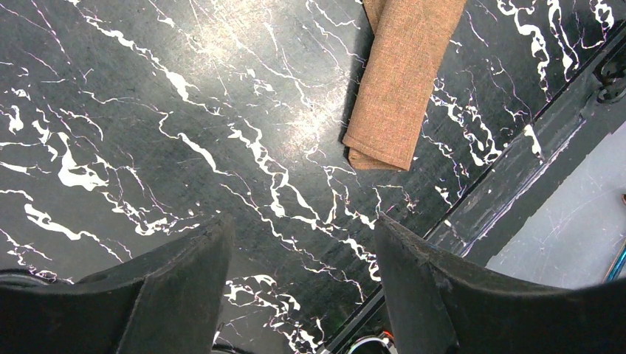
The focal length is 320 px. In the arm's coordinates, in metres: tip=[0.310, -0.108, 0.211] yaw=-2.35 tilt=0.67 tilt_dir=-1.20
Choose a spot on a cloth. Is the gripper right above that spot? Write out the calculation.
Cloth: pixel (413, 23)
Where the gripper would land: (245, 148)
Gap right in the image ≈ 0.159 m
Gap up in the image ≈ 0.121 m
Image right, in the arm's axes = (cos(yaw), sin(yaw)) = (cos(-2.35), sin(-2.35)) = (-0.703, -0.711)
Image up, in the arm's axes = (-sin(yaw), cos(yaw)) = (0.711, -0.703)
Move = gap right × image right + gap up × image up = 0.159 × (-0.703, -0.711) + 0.121 × (0.711, -0.703) = (-0.026, -0.198) m
New position = tip + move = (0.310, -0.108) + (-0.026, -0.198) = (0.284, -0.306) m
Length of the move = √((-0.026)² + (-0.198)²) = 0.200 m
Lined up (within 0.02 m)? 0.200 ≥ 0.02, so no
